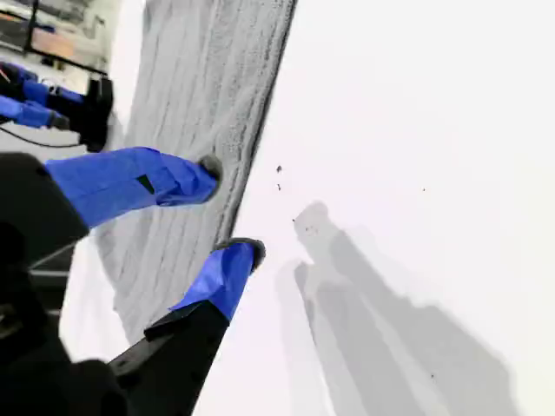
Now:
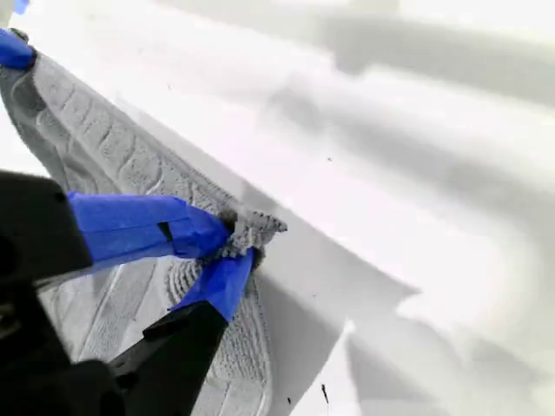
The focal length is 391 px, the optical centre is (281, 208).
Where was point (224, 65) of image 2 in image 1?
out of view
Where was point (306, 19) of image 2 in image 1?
out of view
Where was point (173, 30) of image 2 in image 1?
out of view
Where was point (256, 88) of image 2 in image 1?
out of view
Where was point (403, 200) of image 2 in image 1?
out of view
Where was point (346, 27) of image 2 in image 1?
out of view
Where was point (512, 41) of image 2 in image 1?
out of view
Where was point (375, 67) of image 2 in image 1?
out of view
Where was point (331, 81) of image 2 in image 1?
out of view
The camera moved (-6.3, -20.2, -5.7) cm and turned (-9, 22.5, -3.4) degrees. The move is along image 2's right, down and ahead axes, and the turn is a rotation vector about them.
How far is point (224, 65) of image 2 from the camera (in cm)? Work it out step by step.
Match in image 1: out of view, so can't triangulate
Depth ≈ 23.4 cm
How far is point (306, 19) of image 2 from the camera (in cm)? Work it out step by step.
Match in image 1: out of view, so can't triangulate
Depth ≈ 20.4 cm
